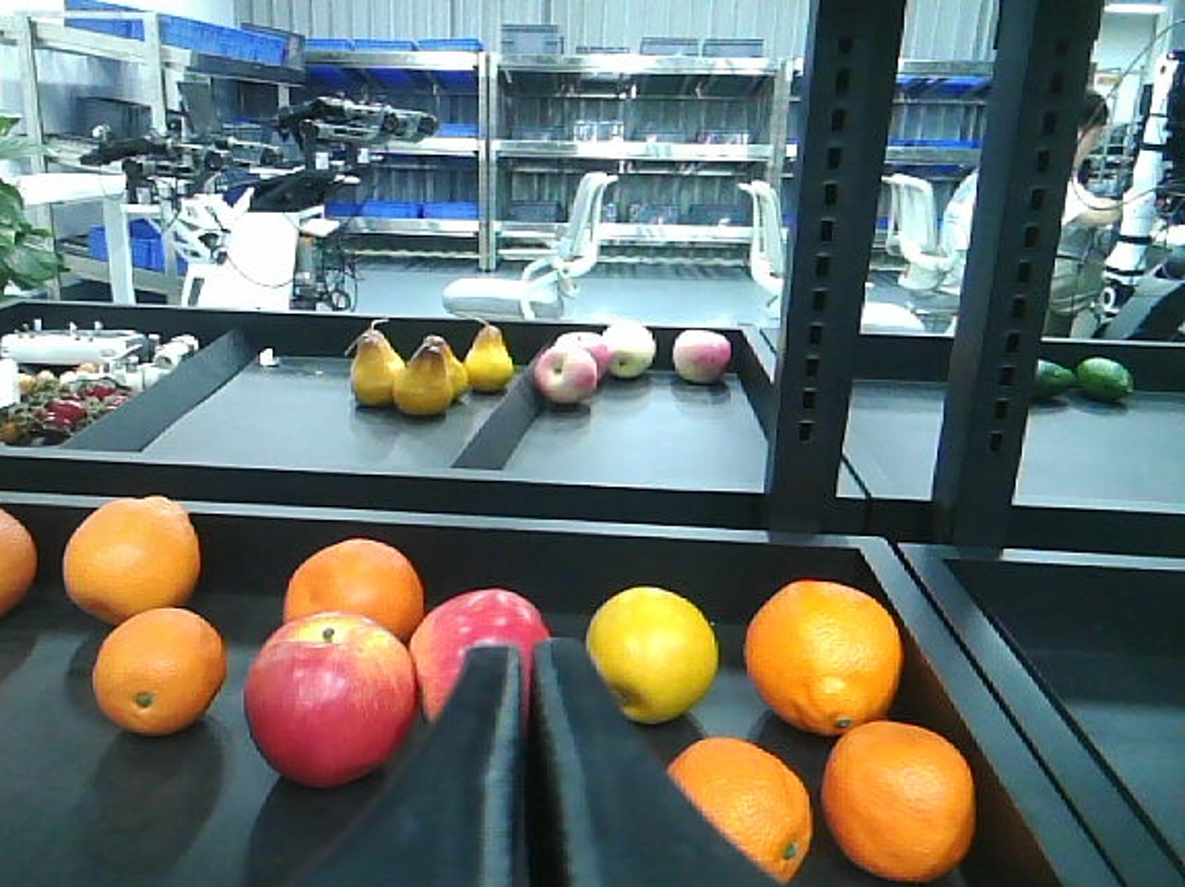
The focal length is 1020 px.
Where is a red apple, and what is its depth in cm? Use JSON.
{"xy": [329, 685], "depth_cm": 55.0}
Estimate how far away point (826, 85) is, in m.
0.692
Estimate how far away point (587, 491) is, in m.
0.877
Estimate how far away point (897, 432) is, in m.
1.264
